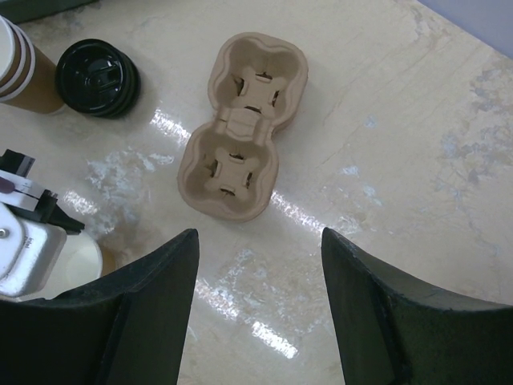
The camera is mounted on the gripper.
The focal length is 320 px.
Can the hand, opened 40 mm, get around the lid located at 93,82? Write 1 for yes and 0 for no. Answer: 0
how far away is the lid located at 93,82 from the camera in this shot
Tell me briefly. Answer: Estimated at 389 mm.
